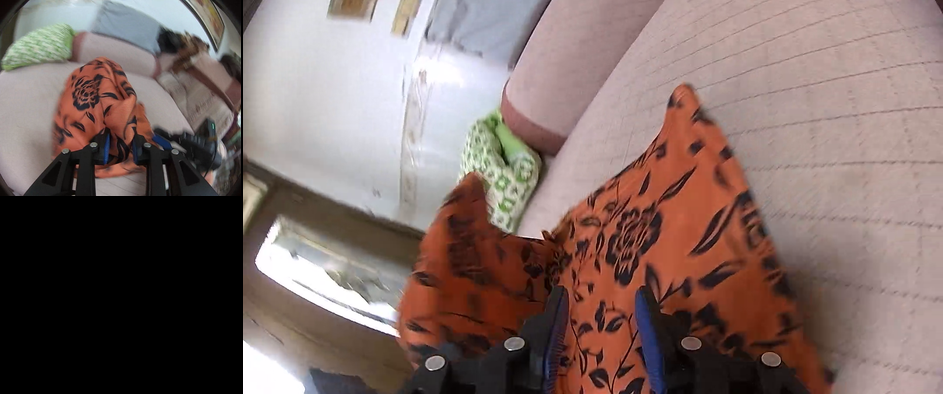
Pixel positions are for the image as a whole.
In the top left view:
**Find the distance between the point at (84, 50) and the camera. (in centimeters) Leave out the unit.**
51.0

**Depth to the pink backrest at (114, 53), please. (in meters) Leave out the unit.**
0.583

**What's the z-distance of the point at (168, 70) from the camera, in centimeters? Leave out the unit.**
76.3

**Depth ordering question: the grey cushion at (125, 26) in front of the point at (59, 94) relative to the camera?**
No

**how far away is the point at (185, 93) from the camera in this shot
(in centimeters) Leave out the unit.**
57.1

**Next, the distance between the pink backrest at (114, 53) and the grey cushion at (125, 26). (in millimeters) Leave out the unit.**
292

